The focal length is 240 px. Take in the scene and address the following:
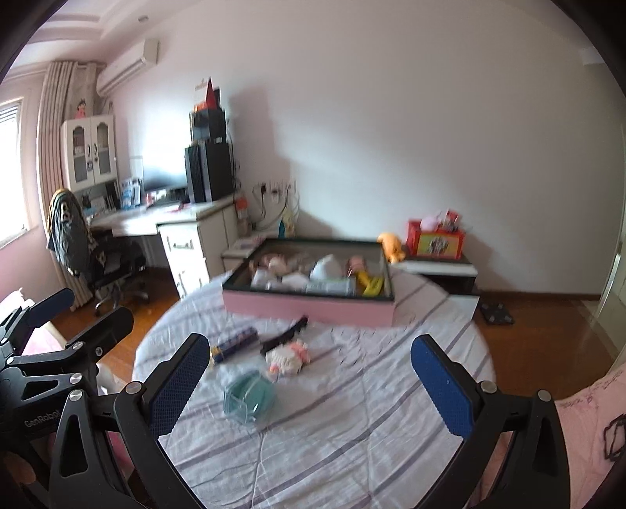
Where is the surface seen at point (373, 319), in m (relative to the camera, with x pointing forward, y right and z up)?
(0.358, 0.100, -0.080)

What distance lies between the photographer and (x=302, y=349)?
1.015 feet

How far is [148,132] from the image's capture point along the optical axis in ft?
4.872

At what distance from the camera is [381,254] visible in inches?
20.98

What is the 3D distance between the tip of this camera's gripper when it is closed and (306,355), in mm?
195

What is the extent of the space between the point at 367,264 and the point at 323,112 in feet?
3.861

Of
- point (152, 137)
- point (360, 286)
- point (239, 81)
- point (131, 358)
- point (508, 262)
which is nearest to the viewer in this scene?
point (360, 286)

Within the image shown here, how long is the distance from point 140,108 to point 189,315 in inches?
86.95

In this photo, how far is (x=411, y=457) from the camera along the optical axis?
0.170 m

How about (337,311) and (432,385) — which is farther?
(337,311)

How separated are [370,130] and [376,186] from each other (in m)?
0.358

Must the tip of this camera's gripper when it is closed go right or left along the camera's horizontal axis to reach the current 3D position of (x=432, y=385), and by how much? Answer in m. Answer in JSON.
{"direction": "right", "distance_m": 0.050}

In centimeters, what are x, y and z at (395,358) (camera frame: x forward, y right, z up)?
(29.9, 11.9, -12.4)

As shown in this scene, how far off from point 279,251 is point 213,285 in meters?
0.185

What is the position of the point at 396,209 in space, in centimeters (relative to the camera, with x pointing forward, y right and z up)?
(142.8, 55.6, 37.2)

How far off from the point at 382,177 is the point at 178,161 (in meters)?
1.398

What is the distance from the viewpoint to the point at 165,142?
4.936 feet

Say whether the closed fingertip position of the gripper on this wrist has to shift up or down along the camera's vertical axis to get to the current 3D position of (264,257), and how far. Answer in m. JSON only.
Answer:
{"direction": "up", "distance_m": 0.062}

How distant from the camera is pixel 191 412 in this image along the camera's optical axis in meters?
0.225

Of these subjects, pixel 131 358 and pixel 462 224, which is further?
pixel 462 224

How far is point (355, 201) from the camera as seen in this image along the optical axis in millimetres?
1462

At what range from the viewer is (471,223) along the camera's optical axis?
1.343 metres

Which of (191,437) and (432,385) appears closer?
(432,385)

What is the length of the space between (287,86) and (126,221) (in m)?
1.389

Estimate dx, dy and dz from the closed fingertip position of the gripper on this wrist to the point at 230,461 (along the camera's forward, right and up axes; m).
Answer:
(0.046, -0.079, -0.158)

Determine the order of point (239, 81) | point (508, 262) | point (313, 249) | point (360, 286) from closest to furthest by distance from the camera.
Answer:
point (360, 286) < point (313, 249) < point (239, 81) < point (508, 262)

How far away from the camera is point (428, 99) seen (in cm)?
107.5
